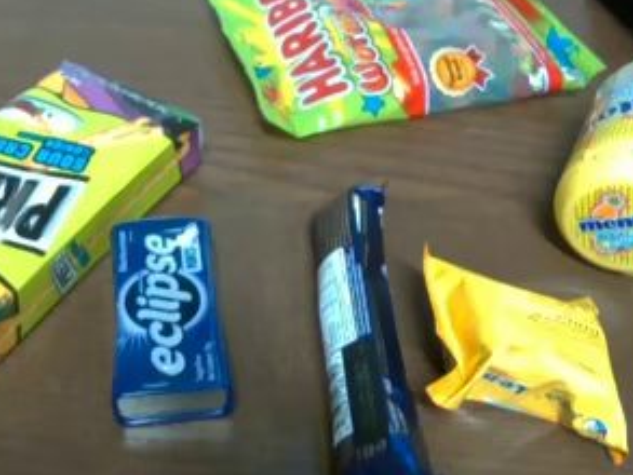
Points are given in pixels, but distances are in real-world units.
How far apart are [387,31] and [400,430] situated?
0.750 ft

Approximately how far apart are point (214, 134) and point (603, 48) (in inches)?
9.56

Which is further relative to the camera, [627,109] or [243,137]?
[243,137]

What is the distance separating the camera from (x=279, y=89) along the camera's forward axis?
35.3 centimetres

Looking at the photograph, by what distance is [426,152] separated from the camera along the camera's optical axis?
34.9 centimetres

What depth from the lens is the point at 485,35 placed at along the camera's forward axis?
381 mm

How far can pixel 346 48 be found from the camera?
0.365 m

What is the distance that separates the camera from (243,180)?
0.323 m

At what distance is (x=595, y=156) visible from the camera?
0.919ft

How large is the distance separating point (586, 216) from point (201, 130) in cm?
16.4

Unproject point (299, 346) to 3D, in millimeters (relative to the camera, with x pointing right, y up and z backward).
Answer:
(-7, -41, -263)

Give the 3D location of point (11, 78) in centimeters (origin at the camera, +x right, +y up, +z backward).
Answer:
(-16.1, 8.4, -36.2)

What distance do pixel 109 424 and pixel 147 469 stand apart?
0.022 m

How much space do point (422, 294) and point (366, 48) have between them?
0.469ft

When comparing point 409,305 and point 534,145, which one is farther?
point 534,145

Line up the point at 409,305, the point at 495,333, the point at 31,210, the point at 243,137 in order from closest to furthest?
the point at 495,333, the point at 31,210, the point at 409,305, the point at 243,137

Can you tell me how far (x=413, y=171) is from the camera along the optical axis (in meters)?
0.339

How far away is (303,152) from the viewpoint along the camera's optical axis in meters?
0.340

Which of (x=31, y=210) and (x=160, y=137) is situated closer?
(x=31, y=210)

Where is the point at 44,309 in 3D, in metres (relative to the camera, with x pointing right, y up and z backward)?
(-0.102, -0.027, -0.253)

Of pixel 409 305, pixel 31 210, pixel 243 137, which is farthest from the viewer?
pixel 243 137

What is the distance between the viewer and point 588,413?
0.762 ft

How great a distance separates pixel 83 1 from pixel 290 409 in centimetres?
30.1
